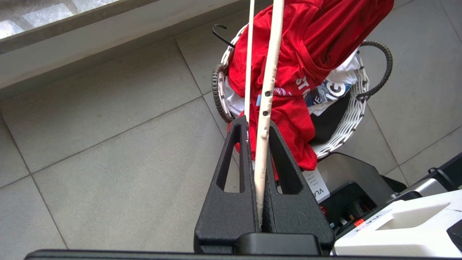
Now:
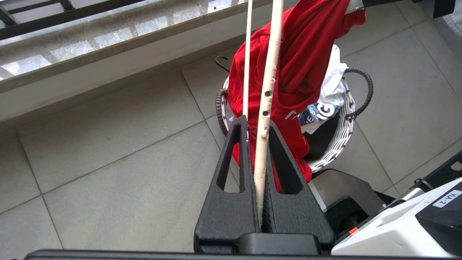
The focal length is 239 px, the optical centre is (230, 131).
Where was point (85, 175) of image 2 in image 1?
[75, 154]
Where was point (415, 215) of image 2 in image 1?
[447, 230]
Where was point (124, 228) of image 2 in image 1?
[119, 208]
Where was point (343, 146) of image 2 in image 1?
[352, 130]
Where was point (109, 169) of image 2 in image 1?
[100, 148]
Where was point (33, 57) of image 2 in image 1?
[1, 23]
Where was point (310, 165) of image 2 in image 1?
[315, 150]
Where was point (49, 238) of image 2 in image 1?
[42, 218]
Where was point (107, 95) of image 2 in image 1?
[94, 67]
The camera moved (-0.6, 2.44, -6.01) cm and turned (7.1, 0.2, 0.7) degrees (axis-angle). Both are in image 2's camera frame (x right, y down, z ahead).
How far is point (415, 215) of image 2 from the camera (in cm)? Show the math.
Match in image 1: (447, 230)
Lens distortion: small
Without the rotation = (447, 230) rotated by (-7.1, -0.2, -0.7) degrees = (460, 263)
Shift in y = 263 - 215 = 48 px
Pixels from centre = 263 - 131 = 132 px
Depth = (focal length * move down - pixels from centre * move ahead) / shift = (239 * 2.44 - 132 * (-6.01)) / 48 = (583.16 - (-793.32)) / 48 = 1376.48 / 48 = 28.7 cm
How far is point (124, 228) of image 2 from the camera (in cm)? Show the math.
Match in image 1: (119, 208)
Lens distortion: small
Without the rotation = (119, 208) rotated by (-7.1, -0.2, -0.7) degrees = (114, 244)
Shift in y = 244 - 228 = 16 px
Pixels from centre = 244 - 131 = 113 px
Depth = (focal length * move down - pixels from centre * move ahead) / shift = (239 * 2.44 - 113 * (-6.01)) / 16 = (583.16 - (-679.13)) / 16 = 1262.29 / 16 = 78.9 cm
